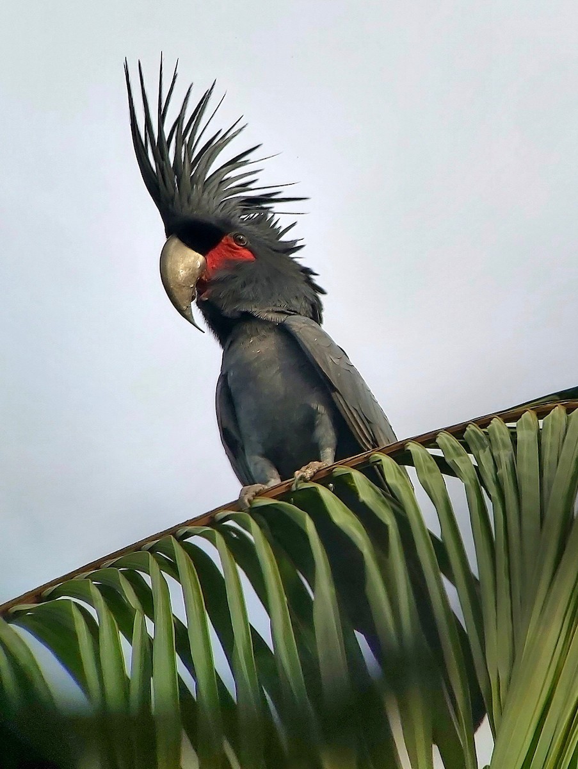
**Question:** I'm wondering how far the blade of palm leaf seen at (481, 560) is from the surface at (559, 496). I need it in millimeters.
**Answer:** 97 mm

**Question:** What's the z-distance of the blade of palm leaf seen at (481, 560) from the camera? I need it in millimeters.
**Answer:** 992 mm

**Question:** What is the true 3D distance from the surface at (552, 601) to the surface at (527, 496)? I need it in millimeters.
**Answer:** 118 mm

**Question:** Say the depth of the surface at (527, 496). I need it in millimeters.
**Answer:** 1017 mm

**Question:** Camera-to-surface at (559, 496) range? I need it in millimeters.
**Answer:** 1000 mm

**Question:** Depth reading at the surface at (552, 601)? I need it in millimeters.
**Answer:** 933 mm

**Question:** Work out how far the surface at (445, 620) is from the camera's viewpoint. I need it in millimeters.
**Answer:** 968 mm

